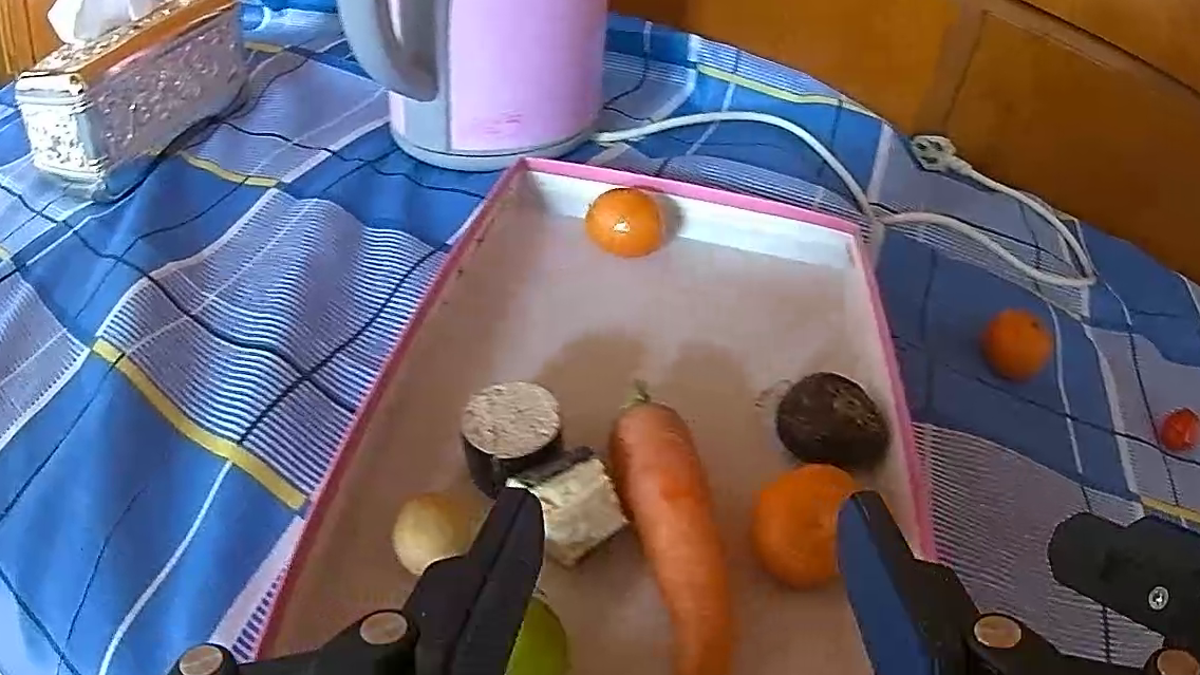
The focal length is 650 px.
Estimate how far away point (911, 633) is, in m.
0.073
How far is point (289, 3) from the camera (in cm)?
53.4
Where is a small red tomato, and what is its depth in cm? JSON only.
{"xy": [1182, 426], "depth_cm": 30.4}
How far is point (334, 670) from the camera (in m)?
0.063
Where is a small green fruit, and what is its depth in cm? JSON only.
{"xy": [537, 669], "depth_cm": 14.7}
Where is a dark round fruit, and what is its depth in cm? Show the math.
Position in the image: (825, 416)
Endpoints: (776, 409), (888, 430)
Size in the image = √((888 - 776)² + (430 - 409)²) = 114 px
Real size ≈ 4.4 cm
Distance = focal length × real size / size in the image = 650 × 4.4 / 114 = 25.1 cm
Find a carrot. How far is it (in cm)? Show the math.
Position in the image: (654, 464)
Endpoints: (644, 549), (715, 529)
Size in the image = √((715 - 644)² + (549 - 529)²) = 74 px
Real size ≈ 2.3 cm
Distance = focal length × real size / size in the image = 650 × 2.3 / 74 = 20.2 cm
